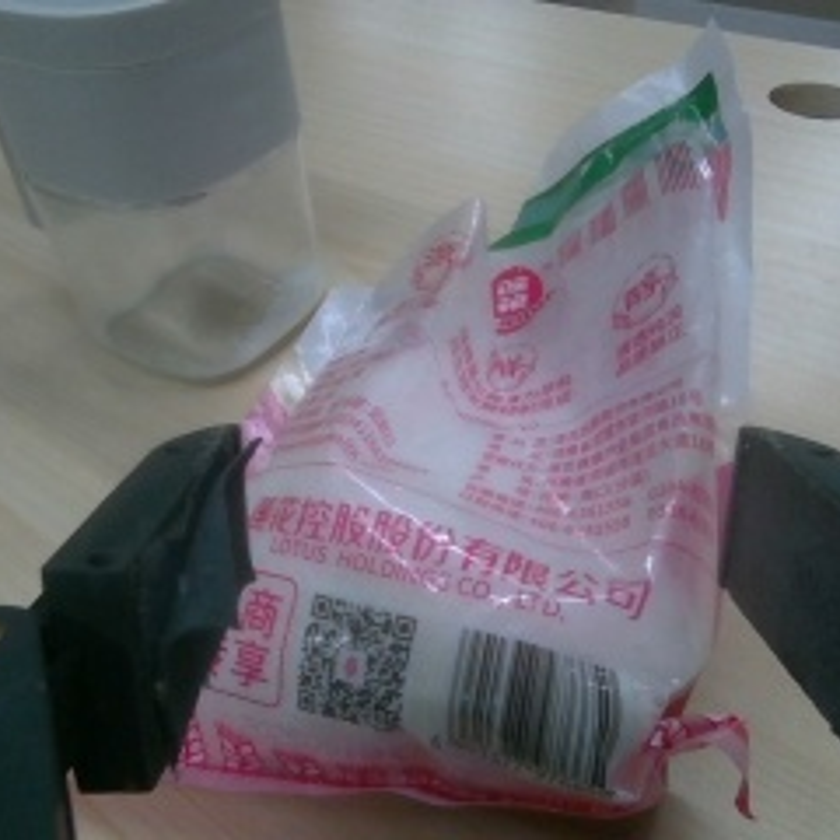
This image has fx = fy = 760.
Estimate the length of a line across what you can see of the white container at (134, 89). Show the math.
Real size ≈ 8.1 cm
Edge pixels: (27, 197), (300, 156)
Size in the image = √((300 − 27)² + (197 − 156)²) = 276 px
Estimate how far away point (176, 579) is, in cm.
7.4
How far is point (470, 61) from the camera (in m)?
0.443
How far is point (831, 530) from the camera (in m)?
0.080
